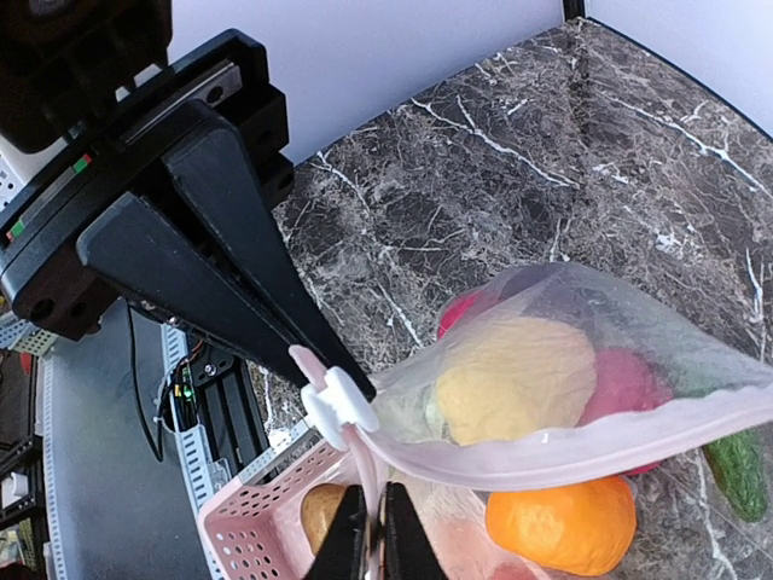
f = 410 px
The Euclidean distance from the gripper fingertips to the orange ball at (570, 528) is 4.9 inches.
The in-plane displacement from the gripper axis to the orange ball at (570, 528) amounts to 3.5 inches right and 3.1 inches down.
